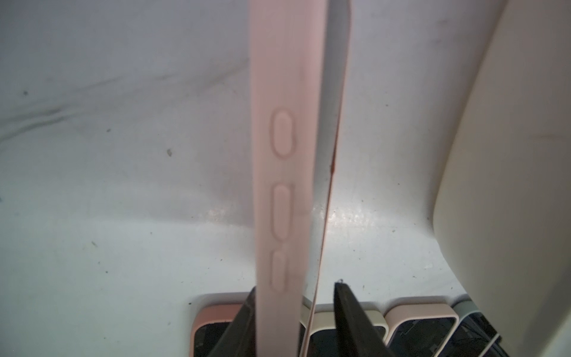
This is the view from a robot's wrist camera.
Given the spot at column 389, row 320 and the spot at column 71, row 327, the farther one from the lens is the spot at column 389, row 320.
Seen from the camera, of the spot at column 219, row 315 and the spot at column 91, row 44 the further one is the spot at column 219, row 315.
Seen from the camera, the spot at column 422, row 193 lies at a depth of 5.2 in.
